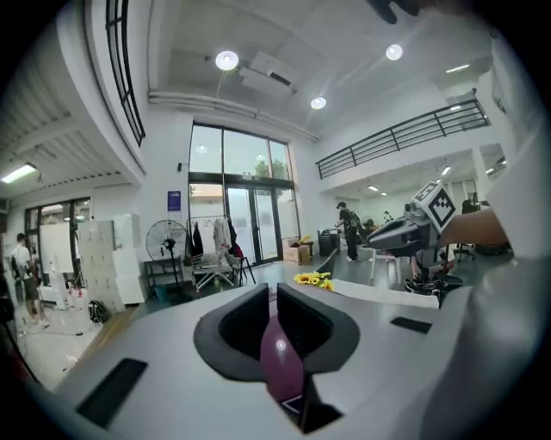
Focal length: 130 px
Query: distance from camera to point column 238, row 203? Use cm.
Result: 367.5 cm
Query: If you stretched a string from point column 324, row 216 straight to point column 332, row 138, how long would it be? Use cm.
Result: 326.1 cm
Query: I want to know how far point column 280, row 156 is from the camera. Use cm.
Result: 482.9 cm
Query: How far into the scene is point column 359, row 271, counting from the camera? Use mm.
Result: 2426 mm
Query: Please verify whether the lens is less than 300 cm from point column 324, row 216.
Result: no
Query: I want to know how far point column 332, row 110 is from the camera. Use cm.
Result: 386.0 cm
